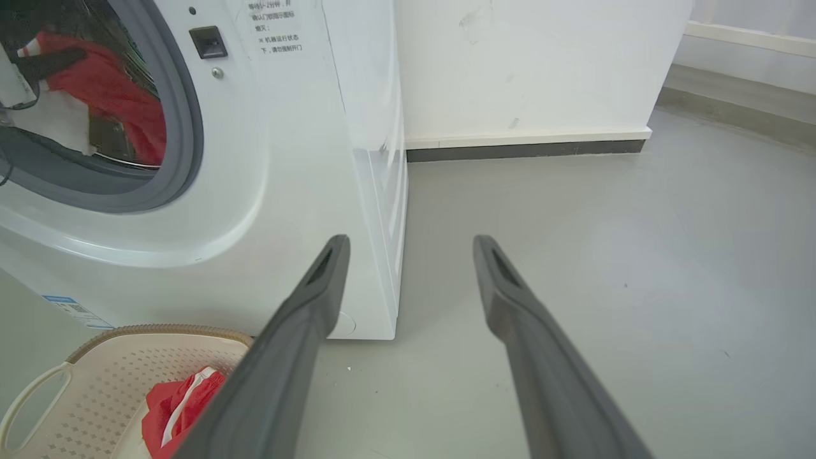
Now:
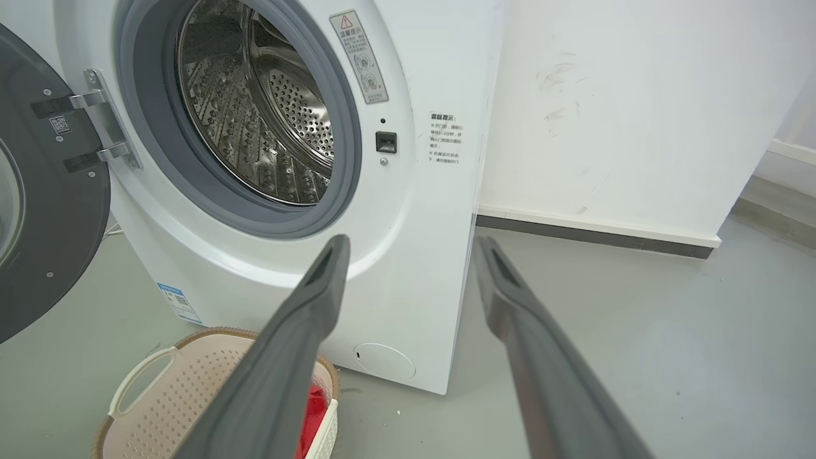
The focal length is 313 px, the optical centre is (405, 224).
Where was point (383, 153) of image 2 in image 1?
[211, 60]
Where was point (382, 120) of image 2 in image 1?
[191, 9]
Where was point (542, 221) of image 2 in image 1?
[476, 143]
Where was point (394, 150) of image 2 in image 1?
[223, 53]
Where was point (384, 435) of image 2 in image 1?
[337, 395]
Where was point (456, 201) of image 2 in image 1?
[320, 107]
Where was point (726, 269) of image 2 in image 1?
[659, 158]
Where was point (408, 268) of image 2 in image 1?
[299, 210]
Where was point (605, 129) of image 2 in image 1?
[523, 27]
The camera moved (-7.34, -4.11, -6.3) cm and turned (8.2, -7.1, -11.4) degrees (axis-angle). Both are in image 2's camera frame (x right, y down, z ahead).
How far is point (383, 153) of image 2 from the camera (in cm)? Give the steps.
In image 1: (211, 60)
Lens distortion: small
Without the rotation = (211, 60) rotated by (-8.2, 7.1, 11.4) degrees = (298, 94)
Shift in x = 298 - 383 = -85 px
Pixels from centre = 298 - 405 = -107 px
Depth = (focal length * move right - pixels from centre * move ahead) / shift = (313 * (-7.34) - (-107) * (-6.3)) / (-85) = (-2297.42 - 674.1) / (-85) = -2971.52 / (-85) = 35.0 cm
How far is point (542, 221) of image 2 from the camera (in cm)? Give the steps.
In image 1: (476, 143)
Lens distortion: small
Without the rotation = (476, 143) rotated by (-8.2, 7.1, 11.4) degrees = (526, 207)
Shift in x = 526 - 542 = -16 px
Pixels from centre = 526 - 405 = 121 px
Depth = (focal length * move right - pixels from centre * move ahead) / shift = (313 * (-7.34) - 121 * (-6.3)) / (-16) = (-2297.42 - (-762.3)) / (-16) = -1535.12 / (-16) = 95.9 cm
